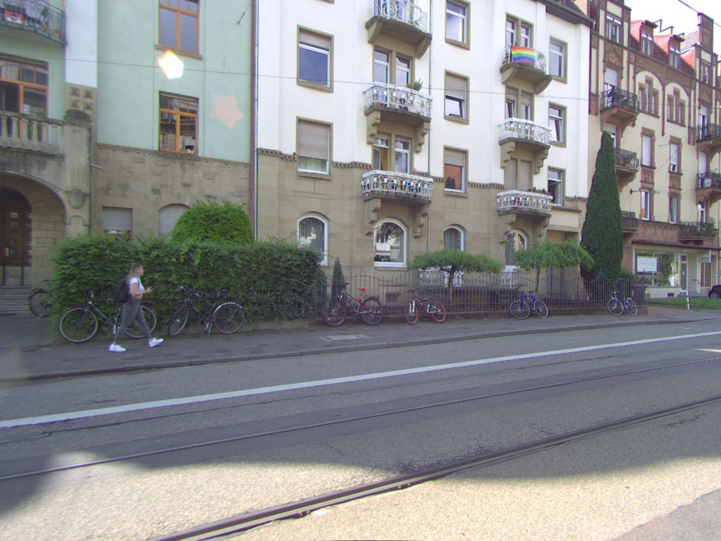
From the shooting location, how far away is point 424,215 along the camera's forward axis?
2042 cm

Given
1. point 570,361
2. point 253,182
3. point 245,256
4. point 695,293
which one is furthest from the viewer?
point 695,293

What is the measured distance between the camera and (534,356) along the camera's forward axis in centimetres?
803

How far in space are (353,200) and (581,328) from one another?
9946 mm

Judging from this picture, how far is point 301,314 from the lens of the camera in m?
11.5

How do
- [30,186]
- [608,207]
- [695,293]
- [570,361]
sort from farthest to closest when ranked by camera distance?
1. [695,293]
2. [608,207]
3. [30,186]
4. [570,361]

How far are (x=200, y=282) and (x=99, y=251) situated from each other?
6.78ft

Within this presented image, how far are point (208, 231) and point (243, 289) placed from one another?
5.79 ft

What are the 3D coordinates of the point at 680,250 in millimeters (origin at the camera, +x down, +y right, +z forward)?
(-1456, 24117, 32814)

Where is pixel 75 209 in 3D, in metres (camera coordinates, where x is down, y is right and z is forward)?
(-1.62, -7.86, 12.49)

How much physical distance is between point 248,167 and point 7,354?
33.9 feet

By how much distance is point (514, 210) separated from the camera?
861 inches

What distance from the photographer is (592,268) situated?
18478 mm

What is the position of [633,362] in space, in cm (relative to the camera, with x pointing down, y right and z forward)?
(154, 478, 761)

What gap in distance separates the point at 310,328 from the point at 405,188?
9.37m

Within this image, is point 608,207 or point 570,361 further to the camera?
point 608,207

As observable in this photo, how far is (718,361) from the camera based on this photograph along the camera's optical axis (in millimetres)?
7628

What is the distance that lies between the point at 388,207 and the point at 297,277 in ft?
29.3

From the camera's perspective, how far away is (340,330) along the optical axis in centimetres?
1067

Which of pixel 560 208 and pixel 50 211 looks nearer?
pixel 50 211

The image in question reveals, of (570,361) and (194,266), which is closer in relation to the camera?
(570,361)

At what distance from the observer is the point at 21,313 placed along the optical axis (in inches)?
486

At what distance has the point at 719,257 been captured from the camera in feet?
113
